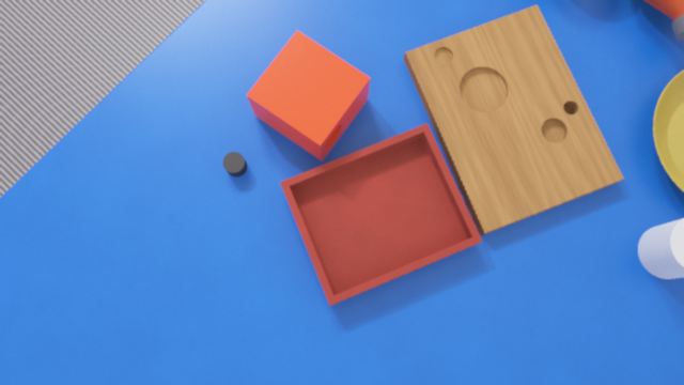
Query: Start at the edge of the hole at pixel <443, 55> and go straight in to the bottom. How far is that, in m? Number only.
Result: 0.003
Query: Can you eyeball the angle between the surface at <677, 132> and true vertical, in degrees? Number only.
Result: 90
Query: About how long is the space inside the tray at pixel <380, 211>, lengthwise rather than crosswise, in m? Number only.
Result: 0.118
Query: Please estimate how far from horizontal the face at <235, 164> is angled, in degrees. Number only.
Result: 1
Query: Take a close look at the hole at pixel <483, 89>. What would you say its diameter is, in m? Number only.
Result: 0.041
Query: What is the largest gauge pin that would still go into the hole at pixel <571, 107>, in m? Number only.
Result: 0.012
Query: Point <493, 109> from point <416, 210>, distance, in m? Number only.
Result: 0.109
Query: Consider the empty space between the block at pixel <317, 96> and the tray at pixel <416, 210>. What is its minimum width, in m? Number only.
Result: 0.009
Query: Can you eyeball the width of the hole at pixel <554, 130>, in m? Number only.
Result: 0.022
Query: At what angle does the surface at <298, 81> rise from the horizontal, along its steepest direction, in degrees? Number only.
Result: 0
